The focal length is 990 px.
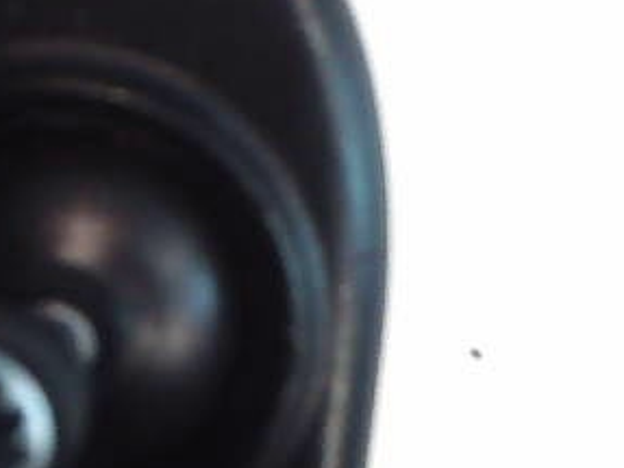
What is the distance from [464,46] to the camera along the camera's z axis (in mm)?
97

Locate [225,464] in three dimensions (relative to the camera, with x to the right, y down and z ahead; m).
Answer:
(-0.006, 0.016, 0.067)

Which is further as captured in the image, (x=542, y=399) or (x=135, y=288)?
(x=542, y=399)

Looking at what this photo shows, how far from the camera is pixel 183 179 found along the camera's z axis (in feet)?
0.216

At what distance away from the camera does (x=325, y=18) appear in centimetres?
6.7

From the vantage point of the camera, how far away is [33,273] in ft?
0.209

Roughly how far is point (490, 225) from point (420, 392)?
0.062 ft

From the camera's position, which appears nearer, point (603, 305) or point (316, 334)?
point (316, 334)

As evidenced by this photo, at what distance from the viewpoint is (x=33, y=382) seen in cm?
5.9

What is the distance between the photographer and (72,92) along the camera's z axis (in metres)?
0.064

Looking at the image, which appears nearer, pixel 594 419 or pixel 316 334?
pixel 316 334

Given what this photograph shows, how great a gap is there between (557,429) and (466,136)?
0.107 ft

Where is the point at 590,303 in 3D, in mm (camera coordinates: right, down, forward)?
(28, 7, 103)

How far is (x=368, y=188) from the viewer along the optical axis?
6.8 cm

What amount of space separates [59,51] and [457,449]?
6.4 centimetres

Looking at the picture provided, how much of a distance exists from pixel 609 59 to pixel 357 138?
1.58 inches

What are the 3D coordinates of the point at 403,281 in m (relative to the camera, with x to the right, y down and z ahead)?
(0.009, 0.005, 0.103)

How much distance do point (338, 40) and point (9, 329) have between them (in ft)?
0.094

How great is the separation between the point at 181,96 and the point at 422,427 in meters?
0.055

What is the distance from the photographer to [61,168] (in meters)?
0.066

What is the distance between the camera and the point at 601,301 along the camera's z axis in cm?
10.3
